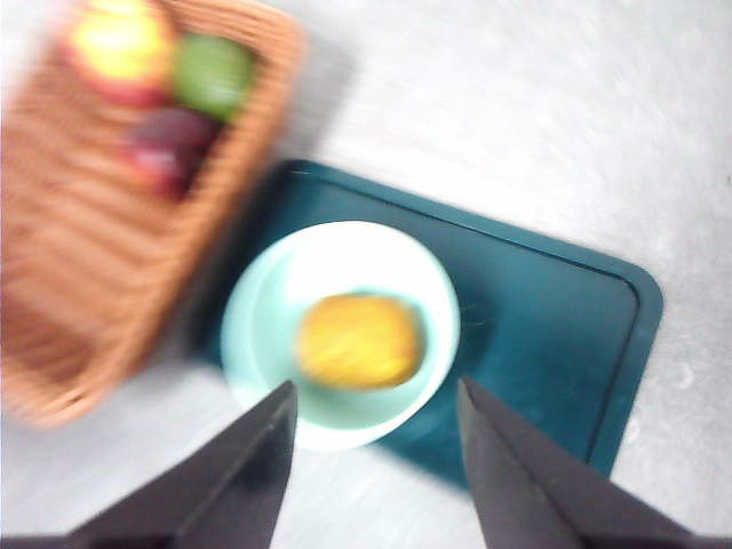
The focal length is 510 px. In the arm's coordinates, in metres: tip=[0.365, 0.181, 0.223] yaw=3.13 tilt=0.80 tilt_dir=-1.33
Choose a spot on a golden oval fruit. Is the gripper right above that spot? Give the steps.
Golden oval fruit: pixel (214, 78)
Spot straight below the gripper: (456, 451)
Offset right in the image ≈ -0.137 m
Offset up in the image ≈ 0.225 m
Image right, in the arm's axes = (cos(yaw), sin(yaw)) = (cos(3.13), sin(3.13)) = (-1.000, 0.012)
Image up, in the arm's axes = (-sin(yaw), cos(yaw)) = (-0.012, -1.000)
Move = offset right × image right + offset up × image up = -0.137 × (-1.000, 0.012) + 0.225 × (-0.012, -1.000) = (0.134, -0.227) m
New position = tip + move = (0.365, 0.181) + (0.134, -0.227) = (0.499, -0.046) m
Length of the move = √(0.134² + (-0.227)²) = 0.264 m
Lined up (within 0.02 m)? 0.264 ≥ 0.02, so no
